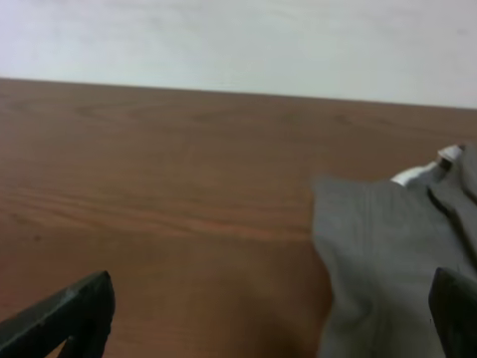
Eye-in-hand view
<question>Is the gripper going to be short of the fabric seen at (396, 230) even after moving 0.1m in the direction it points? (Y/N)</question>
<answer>Y.</answer>
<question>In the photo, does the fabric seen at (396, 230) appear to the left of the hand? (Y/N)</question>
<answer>N.</answer>
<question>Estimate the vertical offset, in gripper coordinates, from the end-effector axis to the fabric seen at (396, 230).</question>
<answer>Down: 0.124m.</answer>
